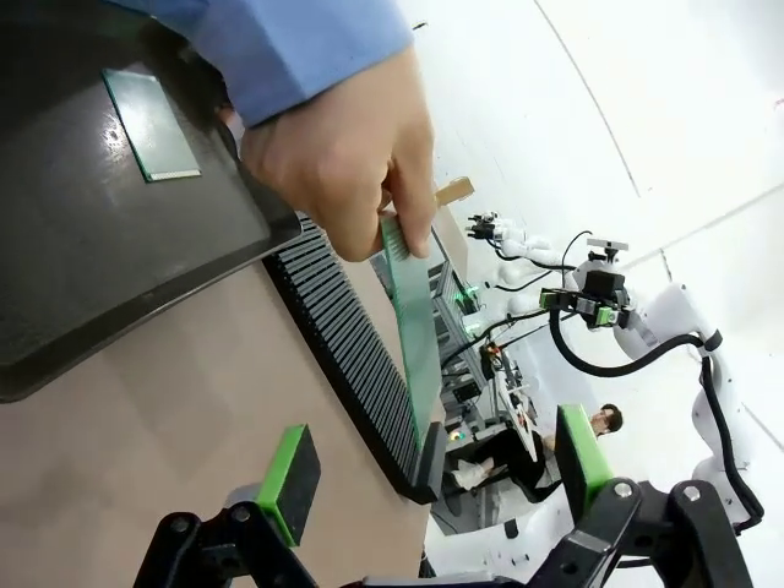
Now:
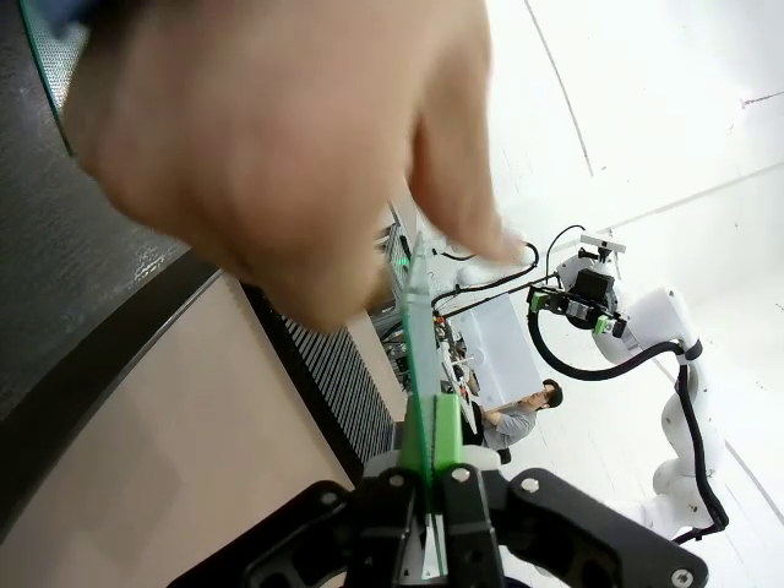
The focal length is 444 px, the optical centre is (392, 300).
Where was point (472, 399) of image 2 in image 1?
[532, 428]
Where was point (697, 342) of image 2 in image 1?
[716, 332]
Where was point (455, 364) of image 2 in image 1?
[511, 392]
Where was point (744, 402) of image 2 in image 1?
out of view
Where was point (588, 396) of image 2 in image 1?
[651, 420]
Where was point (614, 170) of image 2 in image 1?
[660, 190]
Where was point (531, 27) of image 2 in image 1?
[562, 55]
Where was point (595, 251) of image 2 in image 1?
[603, 252]
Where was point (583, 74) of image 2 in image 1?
[619, 96]
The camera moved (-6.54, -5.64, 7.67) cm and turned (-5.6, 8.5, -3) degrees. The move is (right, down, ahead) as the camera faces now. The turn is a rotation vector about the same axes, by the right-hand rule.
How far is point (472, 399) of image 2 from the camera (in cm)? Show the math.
Same point in image 1: (532, 428)
Lens distortion: too large to triangulate
Depth by eye ≈ 267.5 cm
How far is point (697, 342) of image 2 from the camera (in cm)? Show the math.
Same point in image 1: (716, 332)
Lens distortion: too large to triangulate
Depth by eye ≈ 67.0 cm
